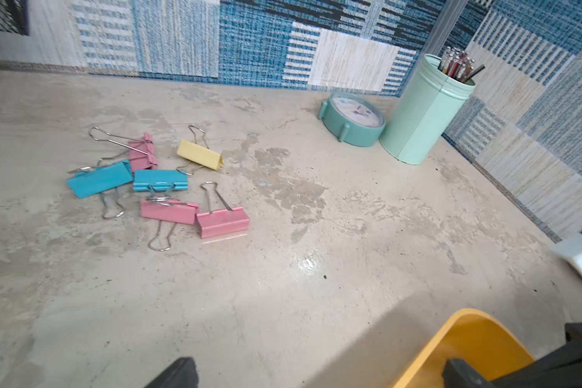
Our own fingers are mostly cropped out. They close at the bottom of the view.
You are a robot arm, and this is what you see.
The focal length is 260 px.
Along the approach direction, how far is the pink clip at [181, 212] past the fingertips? 7.3 inches
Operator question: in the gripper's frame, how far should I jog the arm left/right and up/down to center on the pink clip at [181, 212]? left 5.8 inches, down 1.0 inches
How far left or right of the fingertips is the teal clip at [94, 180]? left 8.9 inches
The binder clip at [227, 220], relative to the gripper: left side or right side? left
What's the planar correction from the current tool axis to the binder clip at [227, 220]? left 4.1 inches, down 1.4 inches
